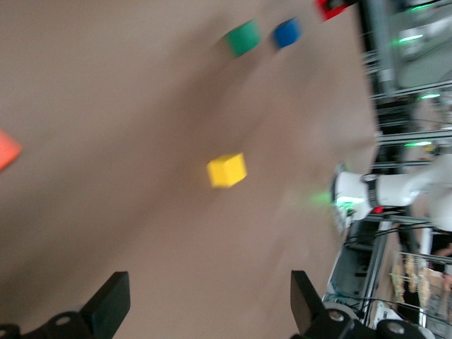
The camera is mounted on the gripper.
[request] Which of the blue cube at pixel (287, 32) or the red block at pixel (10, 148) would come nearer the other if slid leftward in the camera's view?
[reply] the blue cube
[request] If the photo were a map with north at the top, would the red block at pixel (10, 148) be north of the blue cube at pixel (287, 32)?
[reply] no
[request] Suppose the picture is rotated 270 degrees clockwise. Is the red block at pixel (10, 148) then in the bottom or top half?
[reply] bottom
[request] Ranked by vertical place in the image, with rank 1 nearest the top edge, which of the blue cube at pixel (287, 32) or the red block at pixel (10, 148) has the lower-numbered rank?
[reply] the blue cube
